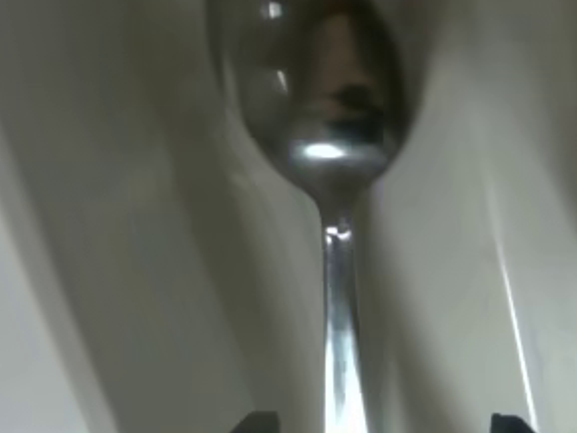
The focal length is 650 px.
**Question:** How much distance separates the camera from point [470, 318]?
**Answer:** Estimated at 16.6 cm.

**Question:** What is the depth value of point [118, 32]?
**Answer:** Roughly 15.5 cm.

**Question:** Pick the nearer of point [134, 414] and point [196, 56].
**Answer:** Pretty sure it's point [196, 56].

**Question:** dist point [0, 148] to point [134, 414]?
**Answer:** About 7.6 cm, straight-line.

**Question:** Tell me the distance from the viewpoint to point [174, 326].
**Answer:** It's about 17.1 cm away.

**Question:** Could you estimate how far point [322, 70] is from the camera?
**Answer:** Looks like 14.7 cm.

